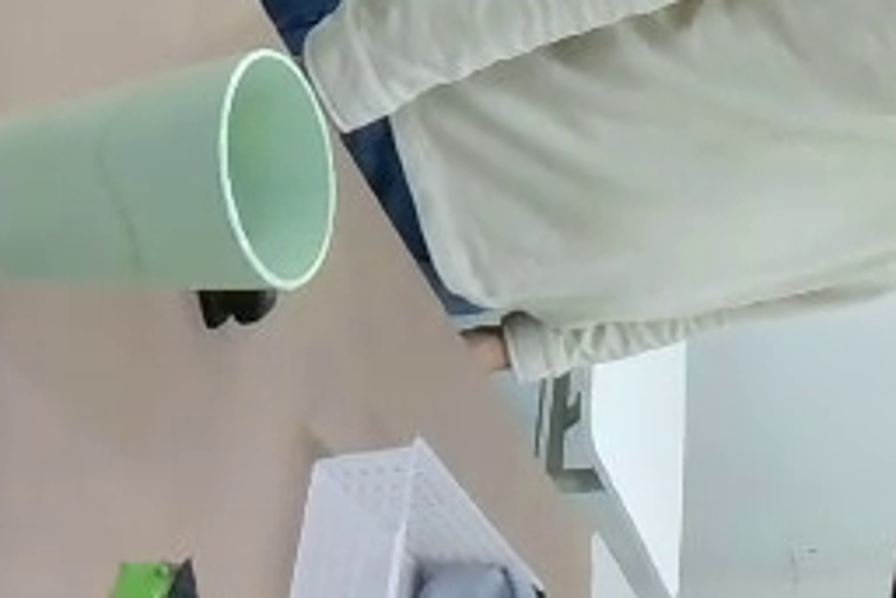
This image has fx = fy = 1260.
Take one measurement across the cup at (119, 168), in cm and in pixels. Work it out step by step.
Actual size ≈ 7.0 cm
Edges: (119, 92), (119, 281)
Size in pixels = 281 - 92 = 189 px
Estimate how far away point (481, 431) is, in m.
1.12
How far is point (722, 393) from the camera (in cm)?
322.0
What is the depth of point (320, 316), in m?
0.84
